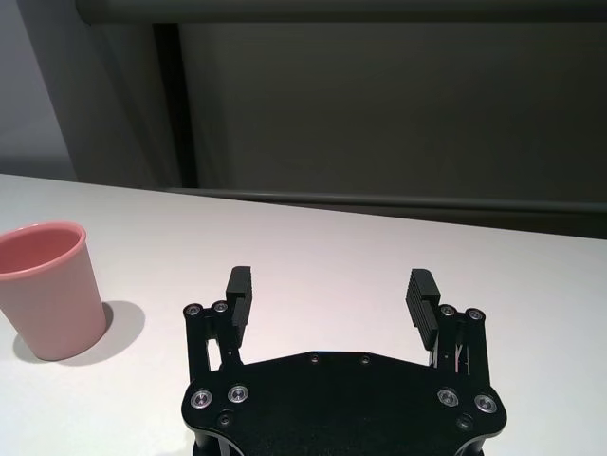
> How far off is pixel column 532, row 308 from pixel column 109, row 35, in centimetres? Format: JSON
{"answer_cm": 80.4}
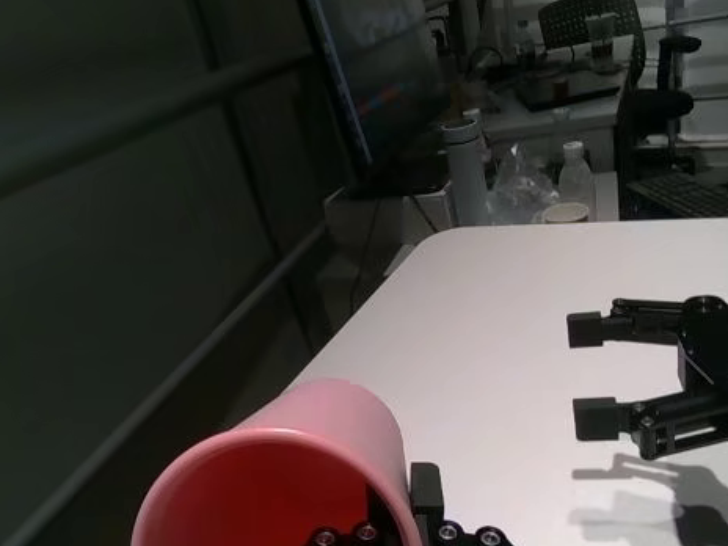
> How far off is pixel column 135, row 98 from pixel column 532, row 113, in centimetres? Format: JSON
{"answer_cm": 87.9}
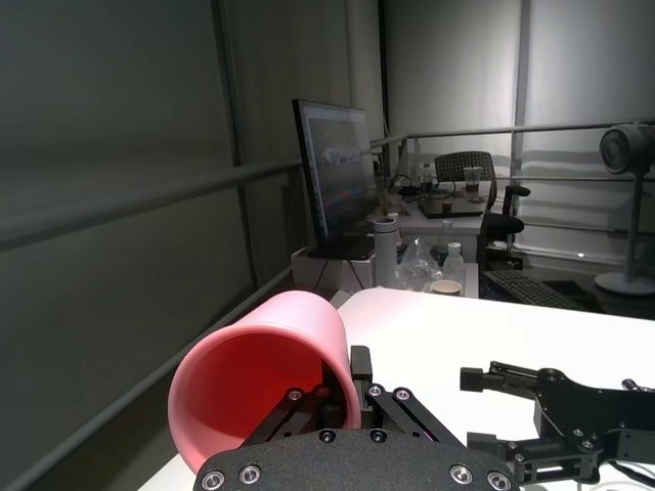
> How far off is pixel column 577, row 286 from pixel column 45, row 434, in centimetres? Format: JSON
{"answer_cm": 137.4}
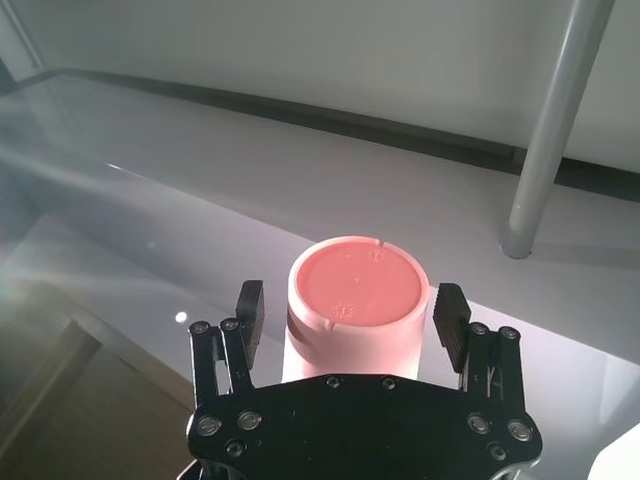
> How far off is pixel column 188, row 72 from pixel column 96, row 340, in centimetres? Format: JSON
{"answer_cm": 105.0}
